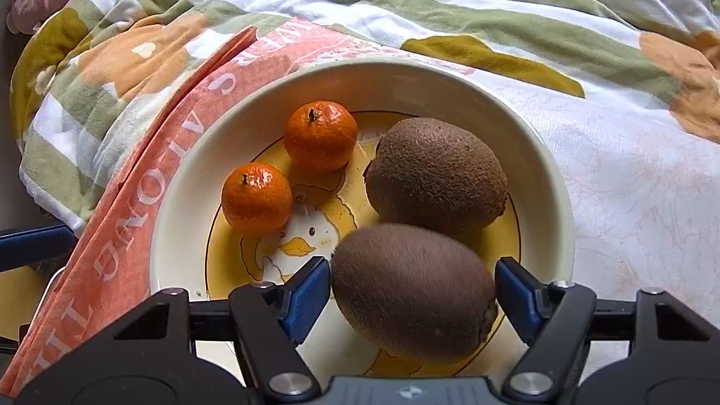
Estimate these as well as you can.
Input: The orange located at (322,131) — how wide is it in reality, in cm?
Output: That'd be about 3.9 cm.
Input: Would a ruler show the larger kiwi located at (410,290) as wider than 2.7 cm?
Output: Yes
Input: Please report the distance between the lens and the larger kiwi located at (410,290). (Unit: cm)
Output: Close to 11.4 cm.
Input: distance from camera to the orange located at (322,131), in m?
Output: 0.202 m.
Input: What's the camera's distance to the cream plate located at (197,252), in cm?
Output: 19.2 cm, roughly.
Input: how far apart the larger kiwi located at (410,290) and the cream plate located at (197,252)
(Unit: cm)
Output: About 13.6 cm, straight-line.
